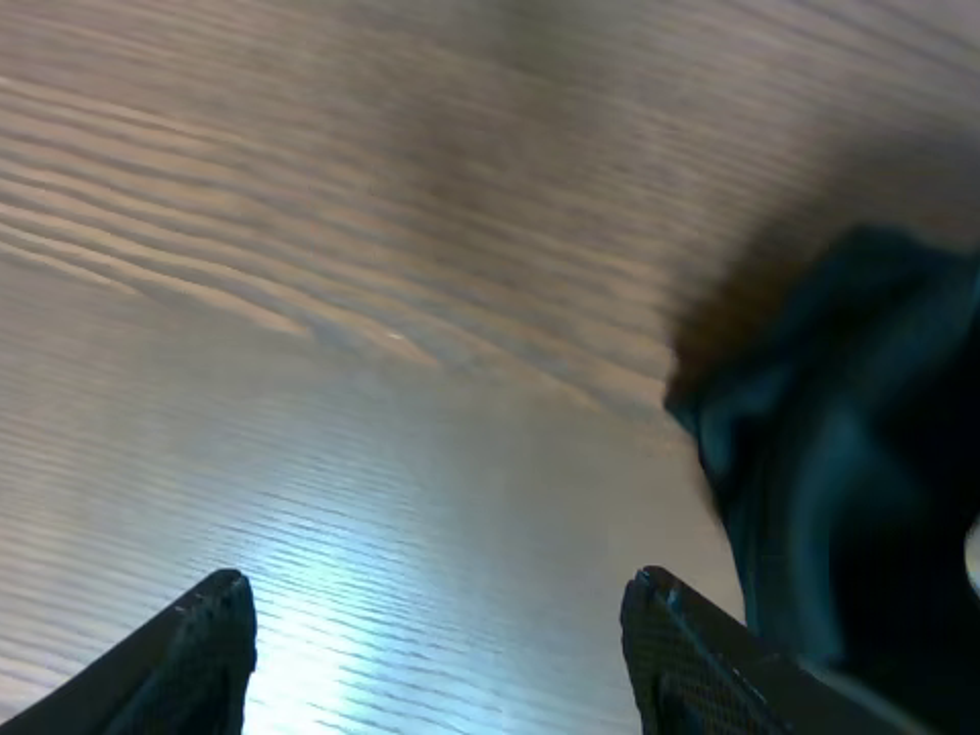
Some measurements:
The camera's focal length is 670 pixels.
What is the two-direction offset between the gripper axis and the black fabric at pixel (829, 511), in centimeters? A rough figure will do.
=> 14 cm to the right, then 8 cm down
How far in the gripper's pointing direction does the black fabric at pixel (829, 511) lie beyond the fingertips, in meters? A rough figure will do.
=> 0.12 m
